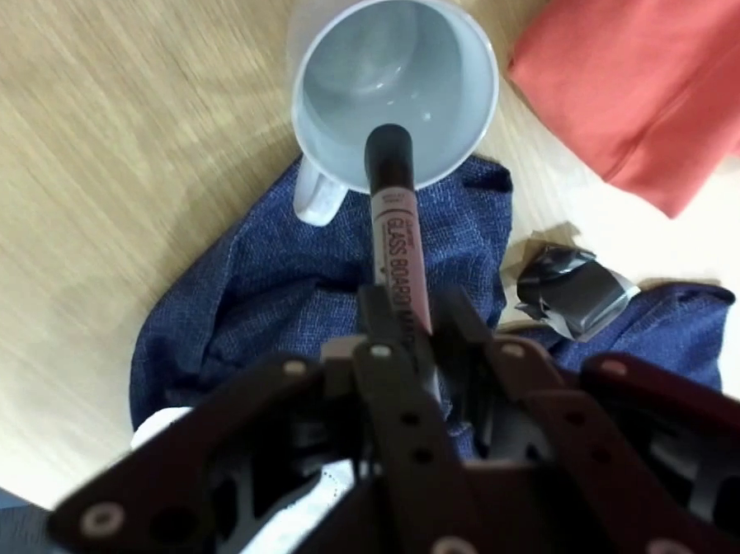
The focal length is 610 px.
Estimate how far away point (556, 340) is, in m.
0.47
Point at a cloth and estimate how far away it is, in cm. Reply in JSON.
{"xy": [666, 64], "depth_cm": 33.2}
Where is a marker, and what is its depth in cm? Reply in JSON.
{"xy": [388, 147], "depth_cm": 20.2}
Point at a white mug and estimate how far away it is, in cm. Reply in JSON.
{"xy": [391, 60], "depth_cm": 36.1}
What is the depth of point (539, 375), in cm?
11.9
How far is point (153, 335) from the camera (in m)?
0.45
